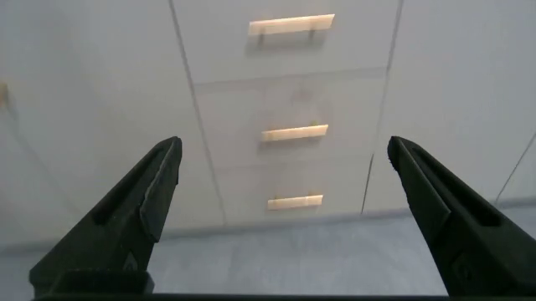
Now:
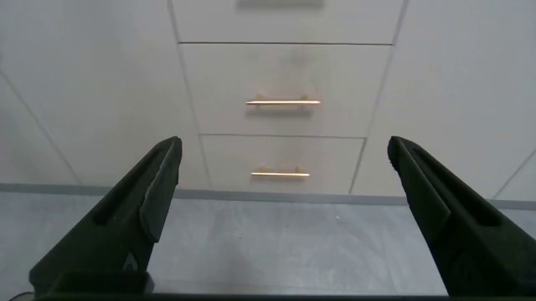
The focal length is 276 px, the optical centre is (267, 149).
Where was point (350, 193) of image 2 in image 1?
[363, 211]
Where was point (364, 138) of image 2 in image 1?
[371, 155]
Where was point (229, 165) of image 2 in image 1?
[243, 198]
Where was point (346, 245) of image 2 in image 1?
[367, 263]
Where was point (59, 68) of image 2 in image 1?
[77, 121]
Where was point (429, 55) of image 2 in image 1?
[421, 75]
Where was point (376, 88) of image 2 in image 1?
[377, 108]
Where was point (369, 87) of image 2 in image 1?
[371, 108]
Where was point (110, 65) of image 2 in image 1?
[127, 113]
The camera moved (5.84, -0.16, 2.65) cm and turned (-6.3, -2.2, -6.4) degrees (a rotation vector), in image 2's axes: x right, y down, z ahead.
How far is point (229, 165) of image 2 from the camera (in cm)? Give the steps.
In image 1: (243, 198)
Lens distortion: small
Corrected for the turn = (243, 198) rotated by (6.3, 2.2, 6.4) degrees = (250, 165)
Shift in x = 250 - 229 = 21 px
Pixels from centre = 250 - 267 = -17 px
Depth = (focal length × move right - pixels from centre × move ahead) / shift = (276 × 5.84 - (-17) × 2.65) / 21 = (1611.84 - (-45.05)) / 21 = 1656.89 / 21 = 78.9 cm
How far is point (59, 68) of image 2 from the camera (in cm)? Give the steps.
In image 1: (77, 121)
Lens distortion: small
Corrected for the turn = (77, 121) rotated by (6.3, 2.2, 6.4) degrees = (94, 71)
Shift in x = 94 - 59 = 35 px
Pixels from centre = 94 - 267 = -173 px
Depth = (focal length × move right - pixels from centre × move ahead) / shift = (276 × 5.84 - (-173) × 2.65) / 35 = (1611.84 - (-458.45)) / 35 = 2070.29 / 35 = 59.2 cm
